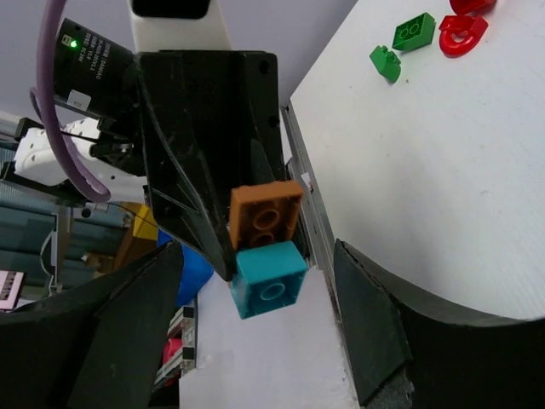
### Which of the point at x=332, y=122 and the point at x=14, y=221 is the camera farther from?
The point at x=14, y=221

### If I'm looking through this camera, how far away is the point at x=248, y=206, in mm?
150 mm

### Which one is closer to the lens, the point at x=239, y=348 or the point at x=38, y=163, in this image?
The point at x=38, y=163

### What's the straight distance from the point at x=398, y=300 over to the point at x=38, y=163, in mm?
439 mm

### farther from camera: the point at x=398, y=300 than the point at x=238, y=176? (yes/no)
No

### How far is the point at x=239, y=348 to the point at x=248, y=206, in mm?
581 mm

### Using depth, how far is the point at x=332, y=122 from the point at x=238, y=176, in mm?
391 mm

